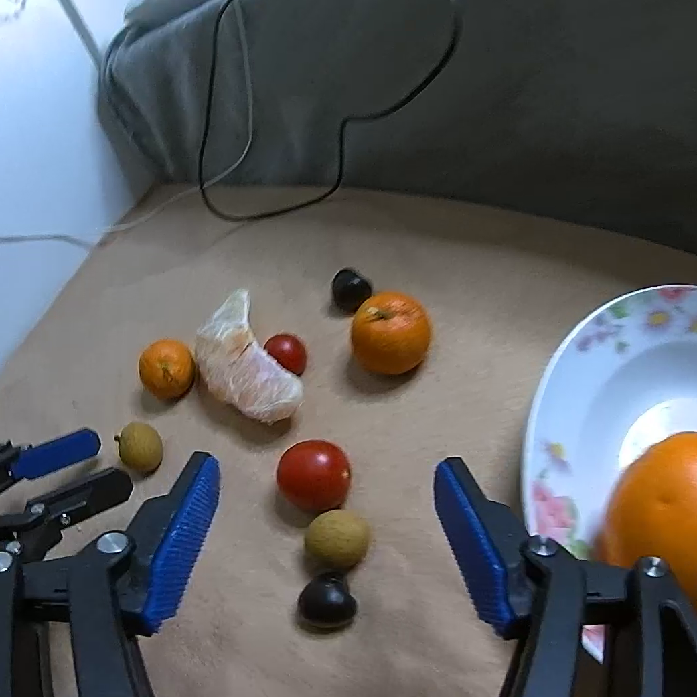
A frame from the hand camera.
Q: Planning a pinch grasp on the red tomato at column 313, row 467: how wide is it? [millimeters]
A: 32 millimeters
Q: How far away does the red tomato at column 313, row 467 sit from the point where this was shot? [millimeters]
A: 169 millimeters
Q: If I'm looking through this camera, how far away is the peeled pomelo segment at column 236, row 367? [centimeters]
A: 21.7 centimeters
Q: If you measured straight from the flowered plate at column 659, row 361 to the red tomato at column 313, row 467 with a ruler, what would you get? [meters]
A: 0.171 meters
